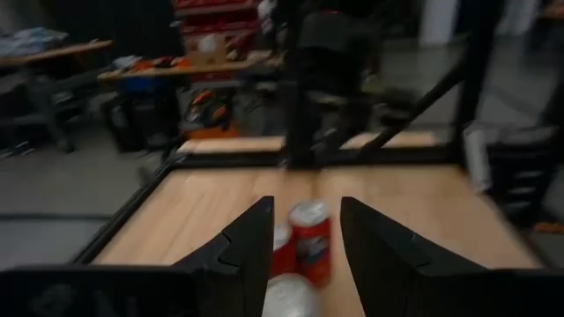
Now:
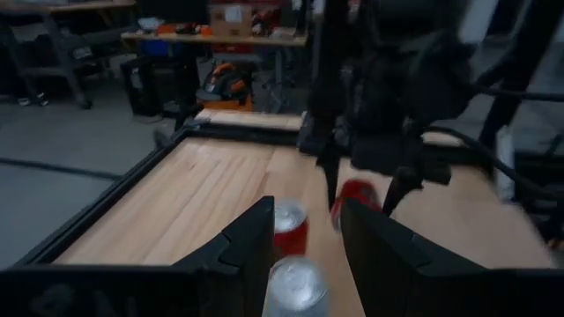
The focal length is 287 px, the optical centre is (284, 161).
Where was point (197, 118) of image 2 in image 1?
[180, 150]
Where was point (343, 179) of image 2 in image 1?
[326, 193]
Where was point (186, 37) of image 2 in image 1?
[164, 71]
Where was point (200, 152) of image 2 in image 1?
[187, 183]
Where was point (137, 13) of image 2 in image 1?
[112, 54]
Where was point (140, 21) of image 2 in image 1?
[117, 61]
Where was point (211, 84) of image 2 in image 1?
[193, 113]
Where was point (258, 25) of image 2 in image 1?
[233, 52]
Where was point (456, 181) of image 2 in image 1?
[432, 180]
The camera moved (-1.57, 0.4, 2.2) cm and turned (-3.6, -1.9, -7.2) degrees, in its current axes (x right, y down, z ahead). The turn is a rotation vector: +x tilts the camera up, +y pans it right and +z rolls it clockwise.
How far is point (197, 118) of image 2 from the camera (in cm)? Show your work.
Same point in image 1: (180, 150)
Lens distortion: small
Corrected for the turn = (180, 150) rotated by (3.6, 1.9, 7.2) degrees = (193, 120)
Disparity in x = 193 - 197 = -4 px, too small to triangulate
Depth ≈ 83.5 cm
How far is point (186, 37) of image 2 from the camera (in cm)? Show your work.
Same point in image 1: (164, 71)
Lens distortion: small
Corrected for the turn = (164, 71) rotated by (3.6, 1.9, 7.2) degrees = (186, 38)
Disparity in y = 38 - 37 = 1 px, too small to triangulate
Depth ≈ 269.7 cm
